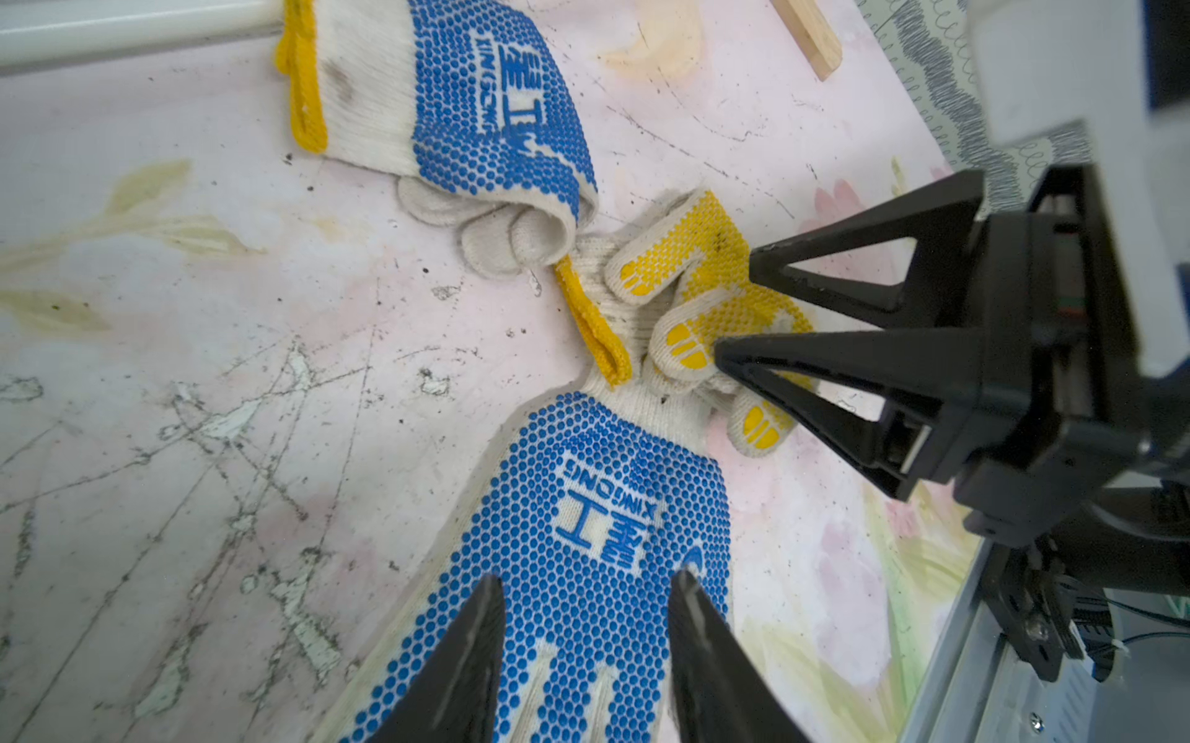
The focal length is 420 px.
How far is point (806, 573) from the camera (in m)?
0.221
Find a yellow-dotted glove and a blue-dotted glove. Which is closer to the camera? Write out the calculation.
Yellow-dotted glove: at (691, 249), depth ≈ 21.8 cm
Blue-dotted glove: at (427, 86), depth ≈ 17.9 cm
Depths: 17.9 < 21.8
Answer: blue-dotted glove
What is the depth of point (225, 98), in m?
0.160
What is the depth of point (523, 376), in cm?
18.2
